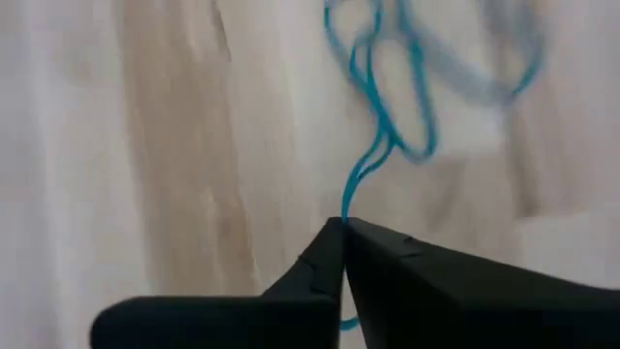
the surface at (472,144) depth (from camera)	5.2 in
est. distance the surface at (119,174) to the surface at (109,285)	2.1 in
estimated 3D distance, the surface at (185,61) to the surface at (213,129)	1.4 in
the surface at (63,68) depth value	5.9 in
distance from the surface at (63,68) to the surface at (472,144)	7.6 in
